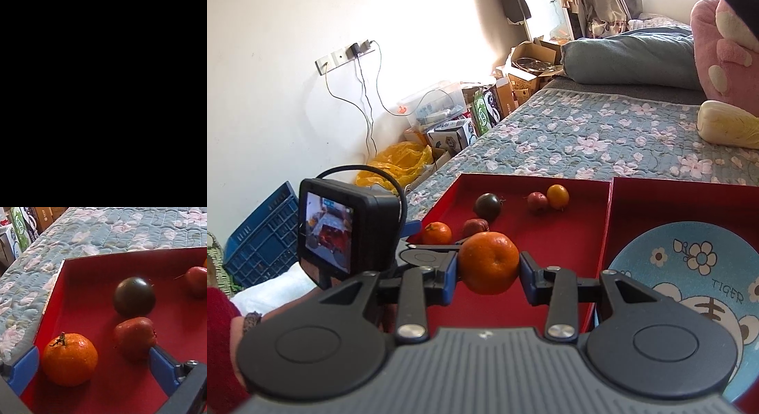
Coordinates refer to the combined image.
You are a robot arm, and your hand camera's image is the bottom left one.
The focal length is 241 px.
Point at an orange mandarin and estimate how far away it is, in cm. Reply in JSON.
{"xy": [70, 359], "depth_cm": 16.1}
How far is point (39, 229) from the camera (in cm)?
156.8
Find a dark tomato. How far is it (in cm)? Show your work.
Position in the image: (134, 296)
Edge pixels: (113, 300), (155, 294)
Size in pixels = √((155 - 113)² + (300 - 294)²) = 42 px
Physical size ≈ 3.7 cm
Depth = focal length · physical size / size in pixels = 241 · 3.7 / 42 = 21.2 cm
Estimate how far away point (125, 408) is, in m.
0.154
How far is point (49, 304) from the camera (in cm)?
21.1
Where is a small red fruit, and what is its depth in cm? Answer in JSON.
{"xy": [200, 280], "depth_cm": 21.2}
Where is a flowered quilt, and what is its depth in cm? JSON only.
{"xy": [158, 215], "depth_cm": 38.6}
